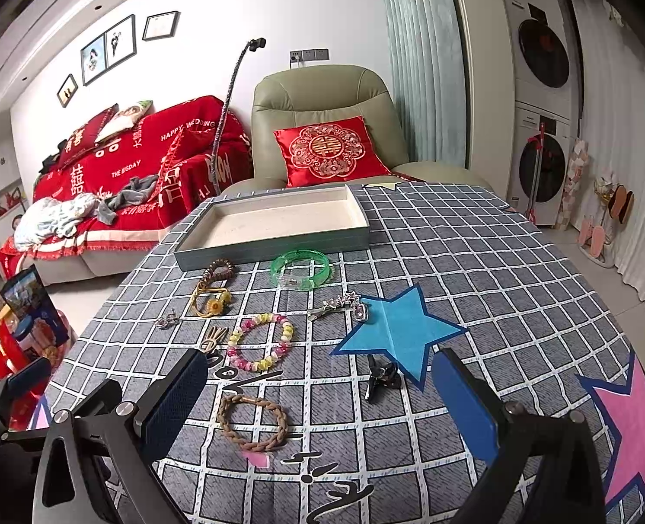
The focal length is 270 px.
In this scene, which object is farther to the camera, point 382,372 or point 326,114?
point 326,114

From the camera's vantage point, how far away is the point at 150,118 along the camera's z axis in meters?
1.345

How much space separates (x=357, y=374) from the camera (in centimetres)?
20.7

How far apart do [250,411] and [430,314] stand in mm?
197

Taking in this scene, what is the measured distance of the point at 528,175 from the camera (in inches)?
48.18

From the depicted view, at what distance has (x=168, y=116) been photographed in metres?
1.349

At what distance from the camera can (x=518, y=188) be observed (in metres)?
1.337

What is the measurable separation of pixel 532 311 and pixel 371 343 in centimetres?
20.1

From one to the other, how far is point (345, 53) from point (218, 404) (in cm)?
196.3

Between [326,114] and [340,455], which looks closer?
[340,455]

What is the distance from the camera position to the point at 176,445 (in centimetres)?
15.1

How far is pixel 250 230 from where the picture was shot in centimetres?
45.5

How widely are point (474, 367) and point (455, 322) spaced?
0.056 m

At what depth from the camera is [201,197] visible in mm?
975

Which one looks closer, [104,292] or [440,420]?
[440,420]

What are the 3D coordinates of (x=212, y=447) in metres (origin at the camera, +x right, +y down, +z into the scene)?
(-0.084, 0.140, 0.154)

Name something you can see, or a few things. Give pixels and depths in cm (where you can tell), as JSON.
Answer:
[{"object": "shallow grey tray", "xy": [274, 250], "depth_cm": 36.1}, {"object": "brown bead bracelet", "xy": [220, 270]}, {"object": "flower", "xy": [211, 303], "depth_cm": 28.2}, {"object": "braided rope bracelet", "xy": [282, 417]}, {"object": "green bangle", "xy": [300, 268]}]

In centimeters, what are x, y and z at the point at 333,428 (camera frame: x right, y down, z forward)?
(0.9, 12.2, 16.8)
